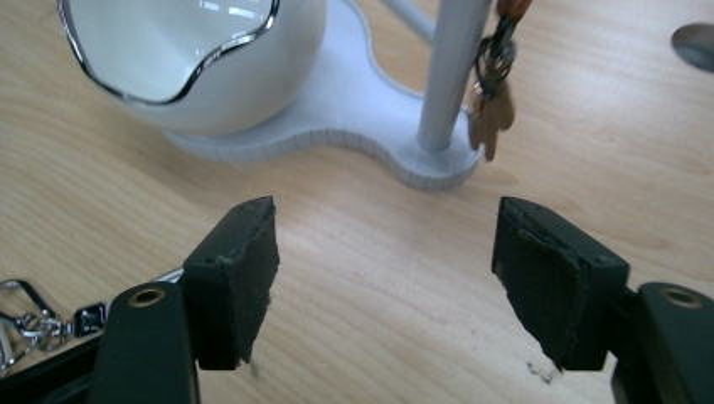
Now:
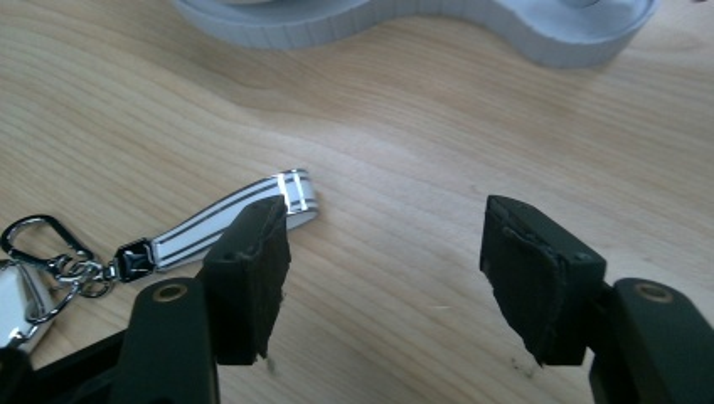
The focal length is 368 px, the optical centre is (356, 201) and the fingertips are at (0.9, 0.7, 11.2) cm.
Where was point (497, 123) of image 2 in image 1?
[377, 227]
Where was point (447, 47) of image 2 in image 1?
[347, 170]
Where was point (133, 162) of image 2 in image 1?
[102, 240]
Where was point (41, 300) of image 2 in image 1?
[3, 350]
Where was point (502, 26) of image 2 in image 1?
[385, 158]
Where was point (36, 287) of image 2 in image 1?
[1, 339]
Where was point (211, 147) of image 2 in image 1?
[165, 232]
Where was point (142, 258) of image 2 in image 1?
[95, 318]
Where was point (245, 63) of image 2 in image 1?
[201, 170]
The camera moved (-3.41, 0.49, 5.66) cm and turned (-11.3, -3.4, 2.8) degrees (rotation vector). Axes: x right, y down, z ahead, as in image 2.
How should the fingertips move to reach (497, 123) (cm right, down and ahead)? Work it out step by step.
In image 1: (377, 227)
Lens distortion: small
Corrected for the turn = (377, 227) rotated by (11.3, 3.4, -2.8) degrees = (399, 152)
Shift in x = 399 - 497 = -98 px
Pixels from centre = 399 - 356 = 43 px
Depth = (focal length * move right - pixels from centre * move ahead) / shift = (368 * (-3.41) - 43 * 5.66) / (-98) = (-1254.88 - 243.38) / (-98) = -1498.26 / (-98) = 15.3 cm
Right of the camera = (x - centre x) * depth / focal length = (497 - 356) * 15.3 / 368 = 5.9 cm
Down from the camera = (y - centre y) * depth / focal length = (123 - 201) * 15.3 / 368 = -3.2 cm
Offset = (right, down, depth) - fingertips = (5.9, -3.2, 15.3) - (0.9, 0.7, 11.2) = (5.0, -3.9, 4.1) cm
Between the fingers? no
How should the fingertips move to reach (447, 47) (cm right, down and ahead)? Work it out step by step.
In image 1: (347, 170)
Lens distortion: small
Corrected for the turn = (347, 170) rotated by (11.3, 3.4, -2.8) degrees = (366, 95)
Shift in x = 366 - 447 = -81 px
Pixels from centre = 366 - 356 = 10 px
Depth = (focal length * move right - pixels from centre * move ahead) / shift = (368 * (-3.41) - 10 * 5.66) / (-81) = (-1254.88 - 56.6) / (-81) = -1311.48 / (-81) = 16.2 cm
Right of the camera = (x - centre x) * depth / focal length = (447 - 356) * 16.2 / 368 = 4.0 cm
Down from the camera = (y - centre y) * depth / focal length = (47 - 201) * 16.2 / 368 = -6.8 cm
Offset = (right, down, depth) - fingertips = (4.0, -6.8, 16.2) - (0.9, 0.7, 11.2) = (3.1, -7.5, 5.0) cm
Between the fingers? no
